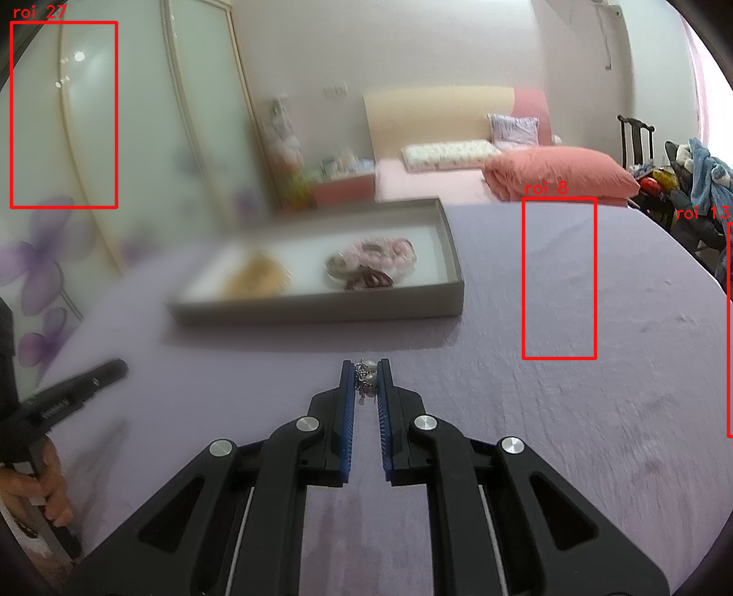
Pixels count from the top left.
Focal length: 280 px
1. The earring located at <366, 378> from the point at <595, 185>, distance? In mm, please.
1271 millimeters
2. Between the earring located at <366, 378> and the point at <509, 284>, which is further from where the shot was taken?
the point at <509, 284>
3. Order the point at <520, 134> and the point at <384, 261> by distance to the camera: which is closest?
the point at <384, 261>
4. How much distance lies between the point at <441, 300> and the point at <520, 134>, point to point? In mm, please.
2103 millimeters
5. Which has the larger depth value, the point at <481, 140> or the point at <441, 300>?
the point at <481, 140>
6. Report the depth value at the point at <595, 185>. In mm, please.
809 millimeters
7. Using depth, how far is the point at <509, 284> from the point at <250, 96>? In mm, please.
2383 millimeters
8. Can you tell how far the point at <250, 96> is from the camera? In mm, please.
1687 millimeters
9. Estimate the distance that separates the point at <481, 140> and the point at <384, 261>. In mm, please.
2016 millimeters
